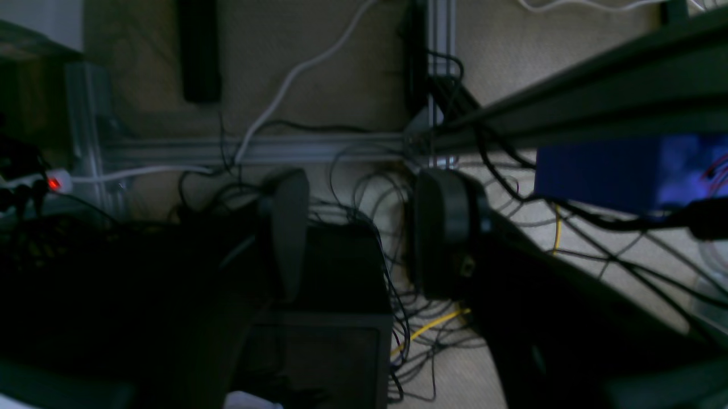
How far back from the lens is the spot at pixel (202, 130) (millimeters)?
about 760 mm
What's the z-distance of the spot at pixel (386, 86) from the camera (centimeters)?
about 74.6 cm
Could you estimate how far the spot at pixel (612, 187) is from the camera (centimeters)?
about 18.8 cm
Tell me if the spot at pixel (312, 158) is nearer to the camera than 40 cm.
no
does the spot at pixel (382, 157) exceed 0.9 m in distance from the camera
no
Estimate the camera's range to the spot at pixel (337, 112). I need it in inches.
about 29.7 in
